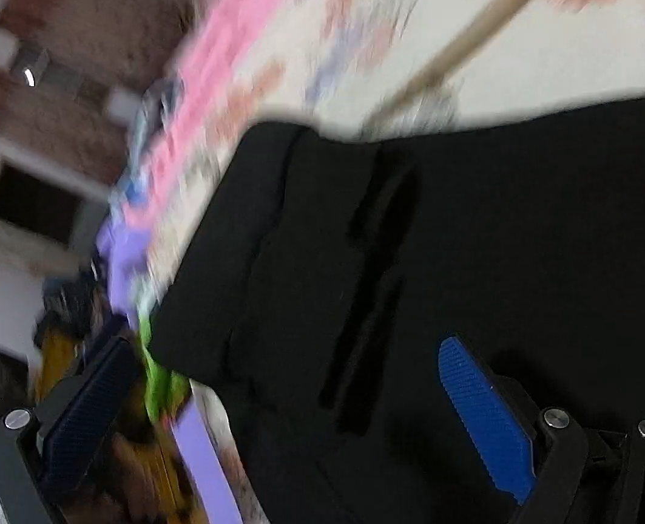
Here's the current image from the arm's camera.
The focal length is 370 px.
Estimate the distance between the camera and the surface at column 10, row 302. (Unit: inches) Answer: The distance between the camera and the surface at column 10, row 302 comes out to 97.6in.
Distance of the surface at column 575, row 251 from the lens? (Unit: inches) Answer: The surface at column 575, row 251 is at a depth of 4.6in.
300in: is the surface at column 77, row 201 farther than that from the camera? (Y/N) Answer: N
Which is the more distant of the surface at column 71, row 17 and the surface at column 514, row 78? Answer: In this photo, of the surface at column 71, row 17 and the surface at column 514, row 78, the more distant one is the surface at column 71, row 17.
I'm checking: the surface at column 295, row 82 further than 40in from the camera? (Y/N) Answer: N
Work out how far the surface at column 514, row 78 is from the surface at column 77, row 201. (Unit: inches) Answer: Measured point to point, the surface at column 514, row 78 and the surface at column 77, row 201 are 169.6in apart.
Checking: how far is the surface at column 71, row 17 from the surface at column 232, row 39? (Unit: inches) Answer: The distance from the surface at column 71, row 17 to the surface at column 232, row 39 is 138.2in.
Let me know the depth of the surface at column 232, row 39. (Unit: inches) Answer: The distance from the camera to the surface at column 232, row 39 is 33.6in.
